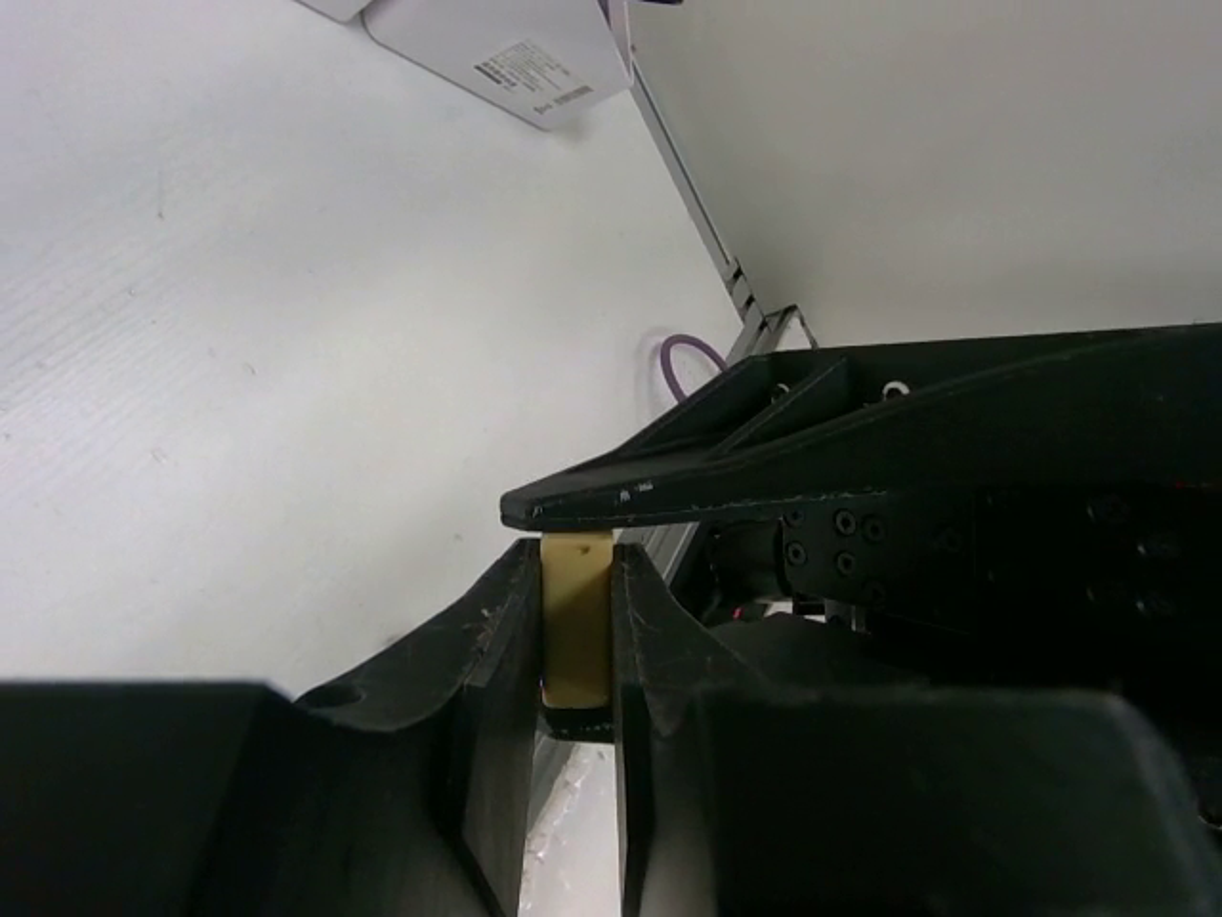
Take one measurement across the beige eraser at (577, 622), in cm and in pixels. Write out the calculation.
True span ≈ 3.2 cm
Edge pixels: (577, 533), (577, 707)
Apparent span = 707 − 533 = 174 px
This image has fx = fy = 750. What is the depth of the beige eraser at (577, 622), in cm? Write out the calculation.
Distance = focal length × true span / apparent span = 750 × 3.2 / 174 = 13.8 cm
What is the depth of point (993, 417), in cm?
11.7
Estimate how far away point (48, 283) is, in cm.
26.2
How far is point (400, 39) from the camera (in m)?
0.39
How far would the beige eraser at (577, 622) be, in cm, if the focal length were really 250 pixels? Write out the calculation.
Distance = focal length × true span / apparent span = 250 × 3.2 / 174 = 4.6 cm
